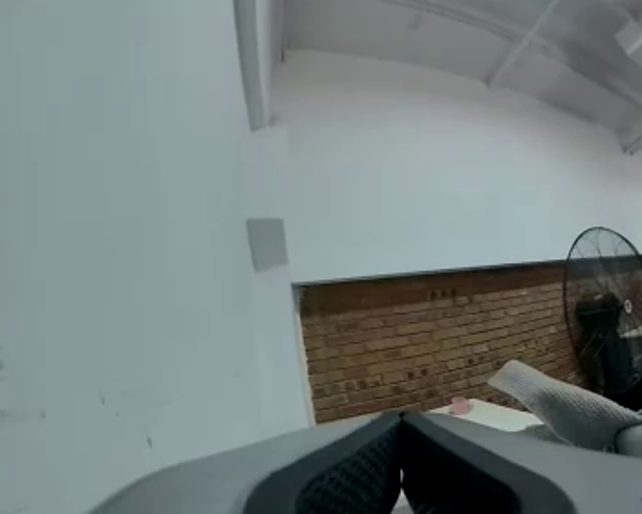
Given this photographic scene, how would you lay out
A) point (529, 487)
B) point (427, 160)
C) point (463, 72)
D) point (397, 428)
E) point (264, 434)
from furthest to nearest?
point (463, 72)
point (427, 160)
point (264, 434)
point (397, 428)
point (529, 487)

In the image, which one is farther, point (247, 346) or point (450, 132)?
point (450, 132)

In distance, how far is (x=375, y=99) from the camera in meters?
1.702

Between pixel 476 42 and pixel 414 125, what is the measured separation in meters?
0.974

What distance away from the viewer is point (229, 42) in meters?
0.815

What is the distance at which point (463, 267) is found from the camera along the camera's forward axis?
134.2 cm

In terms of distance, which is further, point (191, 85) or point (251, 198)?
point (251, 198)

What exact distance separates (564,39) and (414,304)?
2.569 metres

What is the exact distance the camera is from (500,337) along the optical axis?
1.348 metres

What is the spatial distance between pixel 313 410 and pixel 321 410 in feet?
0.112

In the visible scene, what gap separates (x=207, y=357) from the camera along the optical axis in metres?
0.549

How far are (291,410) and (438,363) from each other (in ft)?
2.561

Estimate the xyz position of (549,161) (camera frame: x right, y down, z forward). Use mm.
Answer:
(1821, -847, 1724)

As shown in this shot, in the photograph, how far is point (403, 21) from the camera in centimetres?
157.2

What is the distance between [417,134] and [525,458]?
6.142ft

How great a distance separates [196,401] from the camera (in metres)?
0.446

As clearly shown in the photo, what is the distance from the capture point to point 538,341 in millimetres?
1341

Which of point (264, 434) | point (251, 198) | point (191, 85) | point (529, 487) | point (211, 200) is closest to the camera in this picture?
point (529, 487)

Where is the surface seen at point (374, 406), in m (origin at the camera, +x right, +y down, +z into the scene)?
(0.229, 0.729, 1.215)

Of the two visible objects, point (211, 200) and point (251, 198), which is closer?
point (211, 200)

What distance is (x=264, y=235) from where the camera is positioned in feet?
3.769

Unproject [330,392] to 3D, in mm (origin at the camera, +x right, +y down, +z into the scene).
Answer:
(21, 640, 1239)

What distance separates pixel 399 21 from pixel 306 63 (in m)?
0.711
